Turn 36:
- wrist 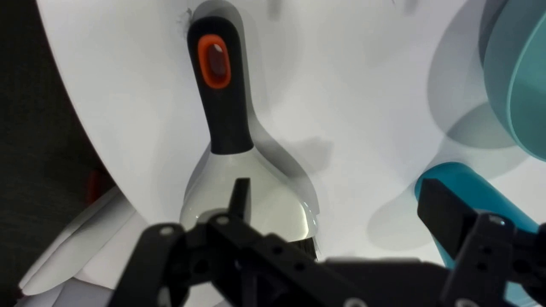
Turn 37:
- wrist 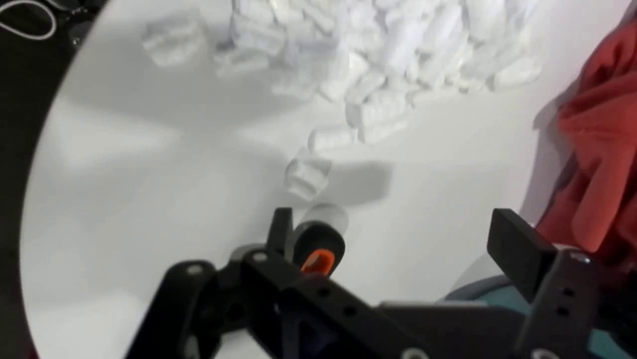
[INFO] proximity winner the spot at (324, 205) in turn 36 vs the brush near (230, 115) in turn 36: the brush near (230, 115) in turn 36
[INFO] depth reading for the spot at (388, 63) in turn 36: 26.1 cm
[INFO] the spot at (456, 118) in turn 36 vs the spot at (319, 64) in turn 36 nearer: the spot at (319, 64) in turn 36
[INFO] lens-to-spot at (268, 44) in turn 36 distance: 24.5 cm
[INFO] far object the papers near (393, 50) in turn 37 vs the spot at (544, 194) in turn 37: the spot at (544, 194) in turn 37
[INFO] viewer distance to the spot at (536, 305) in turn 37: 8.7 cm
